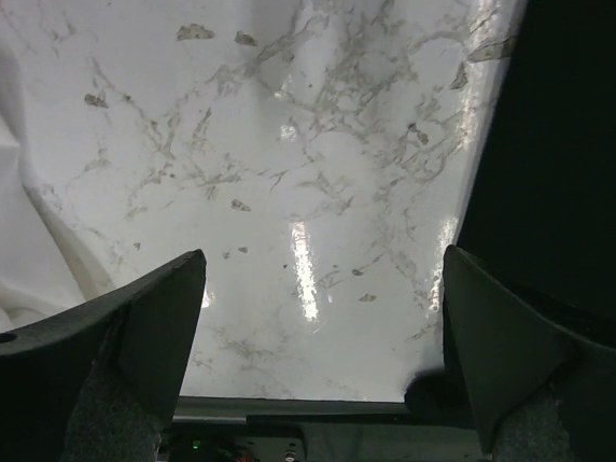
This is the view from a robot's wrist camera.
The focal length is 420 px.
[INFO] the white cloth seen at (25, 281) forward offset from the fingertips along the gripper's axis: 0.031 metres
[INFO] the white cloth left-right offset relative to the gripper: 0.161 metres left
